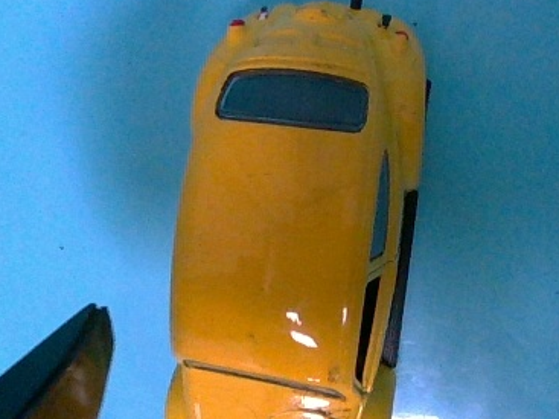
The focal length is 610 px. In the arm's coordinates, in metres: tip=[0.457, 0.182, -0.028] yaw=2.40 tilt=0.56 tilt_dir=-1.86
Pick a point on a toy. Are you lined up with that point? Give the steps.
Toy: at (294, 265)
Spot straight below the gripper: (339, 308)
Gap right in the image ≈ -0.006 m
Gap up in the image ≈ 0.008 m
Image right, in the arm's axes = (cos(yaw), sin(yaw)) = (cos(2.40), sin(2.40)) = (-0.737, 0.675)
Image up, in the arm's axes = (-sin(yaw), cos(yaw)) = (-0.675, -0.737)
Move = gap right × image right + gap up × image up = -0.006 × (-0.737, 0.675) + 0.008 × (-0.675, -0.737) = (-0.001, -0.010) m
Target = tip + move = (0.457, 0.182) + (-0.001, -0.010) = (0.456, 0.172) m
Distance to move = √((-0.001)² + (-0.010)²) = 0.010 m
Lined up (within 0.02 m)? 0.010 < 0.02, so yes
